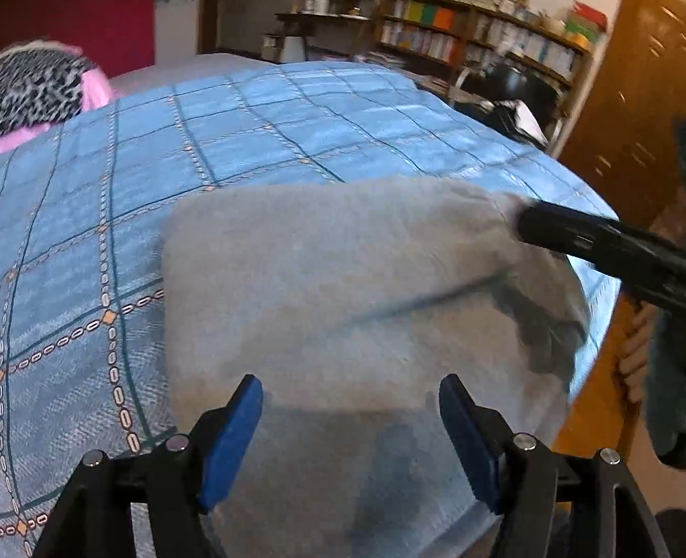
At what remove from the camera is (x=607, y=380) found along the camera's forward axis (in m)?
0.86

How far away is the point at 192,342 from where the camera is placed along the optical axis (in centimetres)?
15.4

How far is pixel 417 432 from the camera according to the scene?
13.5 cm

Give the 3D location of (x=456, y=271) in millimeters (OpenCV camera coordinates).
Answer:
(74, -6, 198)

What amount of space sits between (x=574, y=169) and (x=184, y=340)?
2370mm

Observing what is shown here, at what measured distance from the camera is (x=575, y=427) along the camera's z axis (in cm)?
72.2

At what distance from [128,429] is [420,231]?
22.9cm

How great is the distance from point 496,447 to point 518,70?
6.432ft

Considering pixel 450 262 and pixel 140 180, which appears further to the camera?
pixel 140 180

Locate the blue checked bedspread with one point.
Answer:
(69,252)

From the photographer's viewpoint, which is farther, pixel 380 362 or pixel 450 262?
pixel 450 262

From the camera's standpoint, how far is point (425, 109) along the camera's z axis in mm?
604

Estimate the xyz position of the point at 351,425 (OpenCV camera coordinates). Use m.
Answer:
(0.004, 0.067, 0.134)

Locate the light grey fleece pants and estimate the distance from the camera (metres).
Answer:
(351, 291), 0.180 metres

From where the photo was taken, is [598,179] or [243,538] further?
[598,179]

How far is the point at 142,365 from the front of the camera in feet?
0.55

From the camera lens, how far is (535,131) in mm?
1241

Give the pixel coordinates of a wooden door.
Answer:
[659, 91]

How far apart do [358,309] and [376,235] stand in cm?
5.9

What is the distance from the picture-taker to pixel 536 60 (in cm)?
135.0
